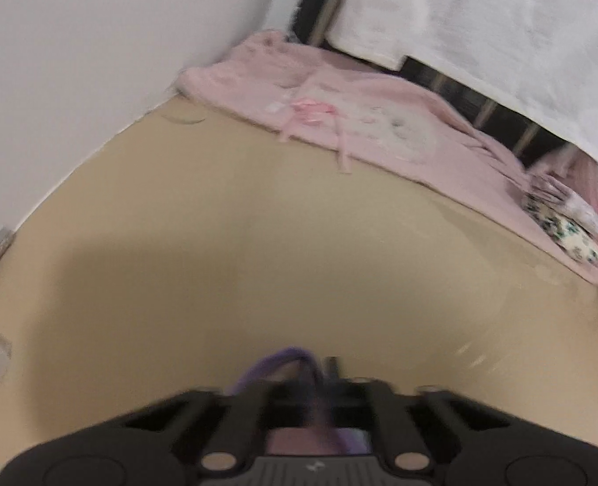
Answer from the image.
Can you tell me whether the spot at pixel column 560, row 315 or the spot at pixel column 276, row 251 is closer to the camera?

the spot at pixel column 276, row 251

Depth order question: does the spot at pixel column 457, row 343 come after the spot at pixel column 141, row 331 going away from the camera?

yes

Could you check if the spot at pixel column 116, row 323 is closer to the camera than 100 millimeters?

no

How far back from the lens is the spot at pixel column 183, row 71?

~362 millimeters

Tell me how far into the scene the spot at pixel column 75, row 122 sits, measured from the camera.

~204 millimeters

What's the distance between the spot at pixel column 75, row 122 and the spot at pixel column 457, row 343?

~341 millimeters

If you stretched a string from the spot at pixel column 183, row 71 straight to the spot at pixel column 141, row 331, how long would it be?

~345 millimeters

